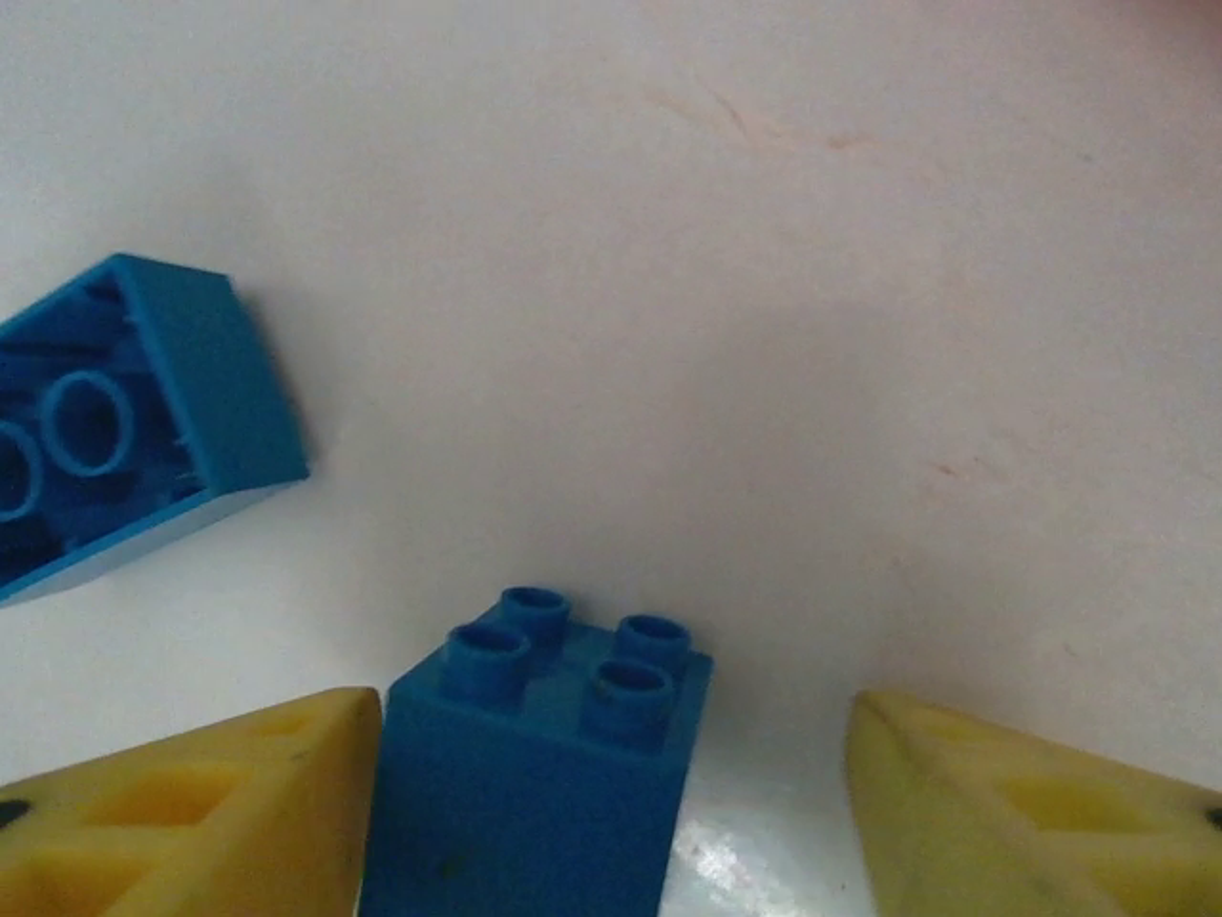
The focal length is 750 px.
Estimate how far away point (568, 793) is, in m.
0.073
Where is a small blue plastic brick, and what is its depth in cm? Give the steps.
Location: (541, 736)
Edge pixels: (381, 742), (682, 785)
Apparent span = √((682 - 381)² + (785 - 742)²) = 304 px
True span ≈ 3.1 cm
Depth = focal length · true span / apparent span = 750 · 3.1 / 304 = 7.6 cm
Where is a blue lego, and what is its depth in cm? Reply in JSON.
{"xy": [146, 419], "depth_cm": 9.3}
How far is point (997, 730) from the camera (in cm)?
7.9
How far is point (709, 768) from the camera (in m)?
0.102
